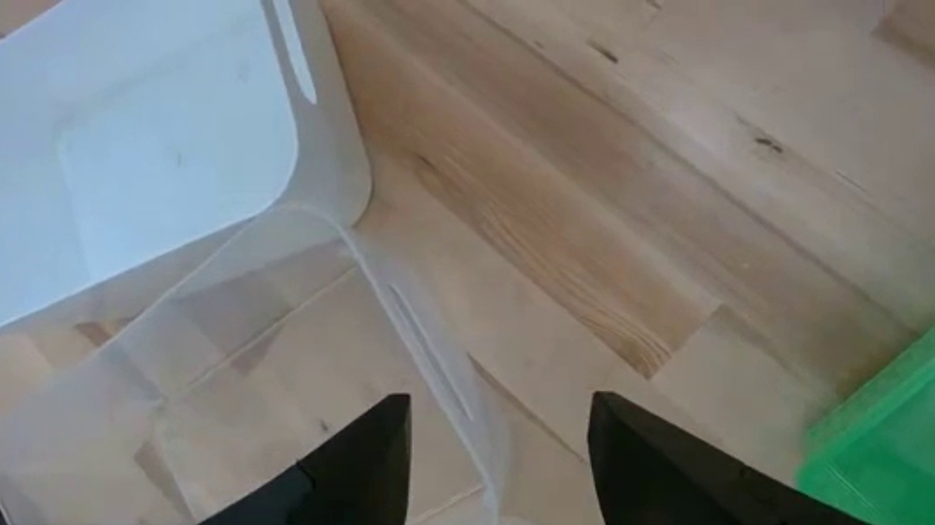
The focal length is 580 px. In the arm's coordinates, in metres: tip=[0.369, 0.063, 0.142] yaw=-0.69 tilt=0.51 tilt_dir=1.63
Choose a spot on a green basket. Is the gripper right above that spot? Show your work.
Green basket: pixel (905, 450)
Spot straight below the gripper: (599, 368)
Offset right in the image ≈ 0.113 m
Offset up in the image ≈ -0.027 m
Image right, in the arm's axes = (cos(yaw), sin(yaw)) = (cos(-0.69), sin(-0.69)) = (0.771, -0.637)
Image up, in the arm's axes = (-sin(yaw), cos(yaw)) = (0.637, 0.771)
Move = offset right × image right + offset up × image up = 0.113 × (0.771, -0.637) + (-0.027) × (0.637, 0.771) = (0.070, -0.093) m
Goal = tip + move = (0.369, 0.063) + (0.070, -0.093) = (0.439, -0.030) m
Distance to move = √(0.070² + (-0.093)²) = 0.116 m
Lined up (within 0.02 m)? 0.116 ≥ 0.02, so no
